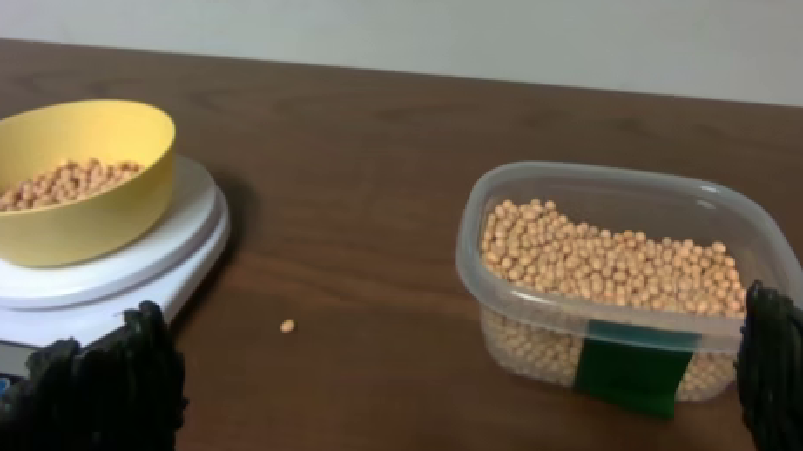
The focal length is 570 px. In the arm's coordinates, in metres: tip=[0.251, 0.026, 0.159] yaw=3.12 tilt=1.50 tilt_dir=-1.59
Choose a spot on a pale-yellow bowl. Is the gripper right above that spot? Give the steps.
Pale-yellow bowl: at (112, 131)
Going straight down, the gripper lands: below the image
Offset right in the image: about -0.212 m
Offset up in the image: about 0.252 m
Image right, in the arm's axes = (cos(yaw), sin(yaw)) = (cos(3.12), sin(3.12)) = (-1.000, 0.022)
Image up, in the arm's axes = (-sin(yaw), cos(yaw)) = (-0.022, -1.000)
Move = offset right * image right + offset up * image up = -0.212 * (-1.000, 0.022) + 0.252 * (-0.022, -1.000) = (0.206, -0.257) m
New position = tip + move = (0.251, 0.026) + (0.206, -0.257) = (0.457, -0.231) m
Distance to move = sqrt(0.206^2 + (-0.257)^2) = 0.329 m
Lined up (within 0.02 m)? 0.329 >= 0.02, so no
